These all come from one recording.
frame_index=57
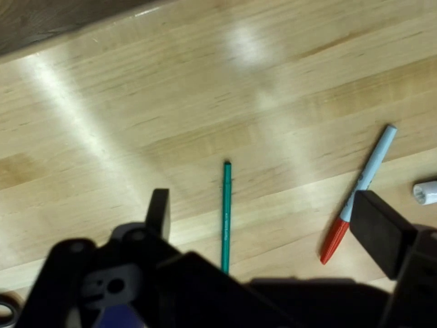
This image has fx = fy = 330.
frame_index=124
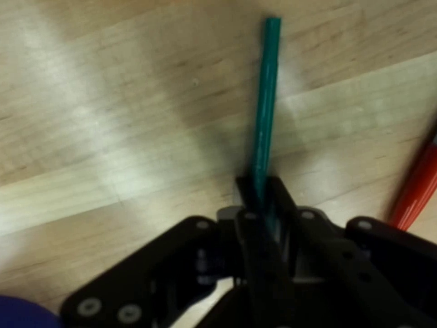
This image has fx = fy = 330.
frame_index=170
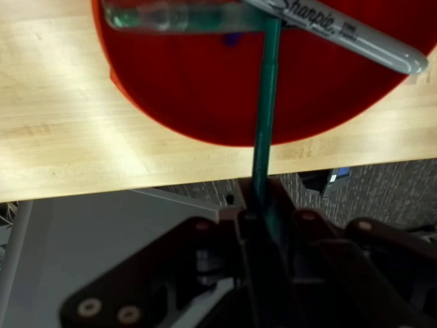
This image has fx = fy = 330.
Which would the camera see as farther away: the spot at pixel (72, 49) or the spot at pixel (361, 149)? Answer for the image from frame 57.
the spot at pixel (361, 149)
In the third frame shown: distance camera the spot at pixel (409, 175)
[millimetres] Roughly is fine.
roughly 2288 mm
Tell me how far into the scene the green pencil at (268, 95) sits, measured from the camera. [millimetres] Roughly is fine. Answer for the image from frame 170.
roughly 137 mm
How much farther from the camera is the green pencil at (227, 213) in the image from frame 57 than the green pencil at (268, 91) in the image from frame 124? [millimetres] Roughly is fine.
155 mm
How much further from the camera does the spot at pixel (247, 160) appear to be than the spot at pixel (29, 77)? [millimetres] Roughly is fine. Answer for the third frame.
roughly 106 mm
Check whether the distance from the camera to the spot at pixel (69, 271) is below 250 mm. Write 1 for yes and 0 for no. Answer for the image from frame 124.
1
